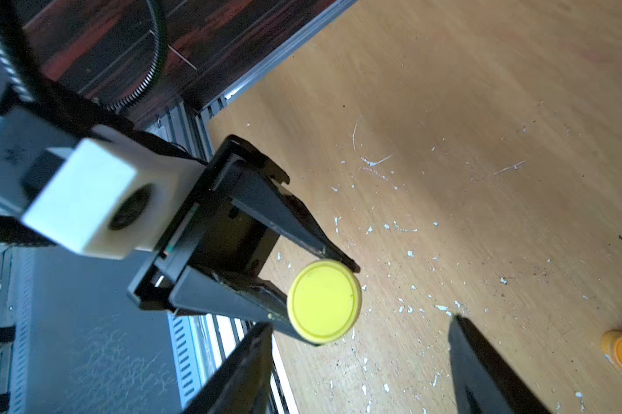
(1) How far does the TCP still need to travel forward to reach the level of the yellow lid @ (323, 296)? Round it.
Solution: 3 cm
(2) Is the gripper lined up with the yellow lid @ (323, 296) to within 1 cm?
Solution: No
